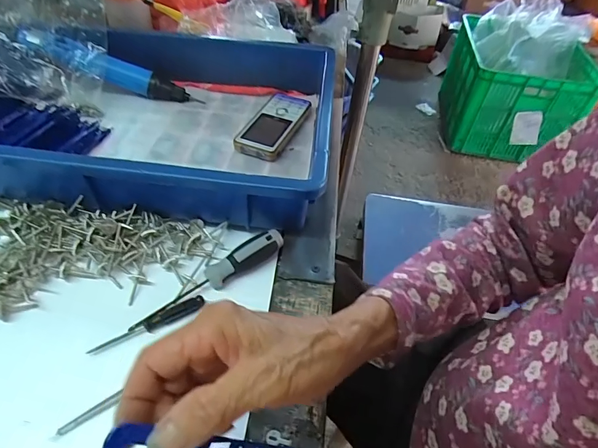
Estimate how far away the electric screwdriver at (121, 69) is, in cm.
51.4
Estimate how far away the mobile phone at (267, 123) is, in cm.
49.9
